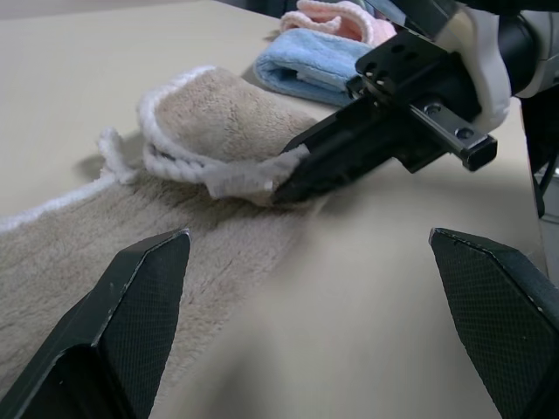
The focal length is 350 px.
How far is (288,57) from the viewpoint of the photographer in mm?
334

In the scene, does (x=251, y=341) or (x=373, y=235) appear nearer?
(x=251, y=341)

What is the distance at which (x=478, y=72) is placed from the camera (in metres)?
0.15

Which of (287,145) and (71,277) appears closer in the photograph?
(71,277)

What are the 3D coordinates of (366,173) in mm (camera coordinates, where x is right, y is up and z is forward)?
(45, 19, 178)

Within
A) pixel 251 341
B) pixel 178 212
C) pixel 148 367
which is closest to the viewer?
pixel 148 367

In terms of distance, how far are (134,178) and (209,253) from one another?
0.207 ft

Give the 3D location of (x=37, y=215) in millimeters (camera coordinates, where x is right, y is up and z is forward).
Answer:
(-115, -2, 161)

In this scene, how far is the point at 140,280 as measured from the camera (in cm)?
6.9

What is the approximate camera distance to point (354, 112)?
189 millimetres

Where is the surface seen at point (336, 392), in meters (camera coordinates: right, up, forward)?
(0.022, -0.069, 0.130)

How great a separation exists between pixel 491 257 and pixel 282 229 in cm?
12.5

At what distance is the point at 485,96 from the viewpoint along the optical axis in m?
0.16

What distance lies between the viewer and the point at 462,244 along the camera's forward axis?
84mm

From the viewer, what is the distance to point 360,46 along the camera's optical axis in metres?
0.39

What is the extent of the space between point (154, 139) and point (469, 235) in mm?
150

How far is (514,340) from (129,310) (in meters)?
0.07

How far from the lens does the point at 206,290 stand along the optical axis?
0.495 ft

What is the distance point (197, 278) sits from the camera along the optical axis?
0.506 ft

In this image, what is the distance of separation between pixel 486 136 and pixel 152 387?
0.14 metres

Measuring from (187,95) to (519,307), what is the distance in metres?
0.19

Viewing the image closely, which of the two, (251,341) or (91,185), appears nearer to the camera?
(251,341)

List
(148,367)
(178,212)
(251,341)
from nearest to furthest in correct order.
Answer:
(148,367), (251,341), (178,212)
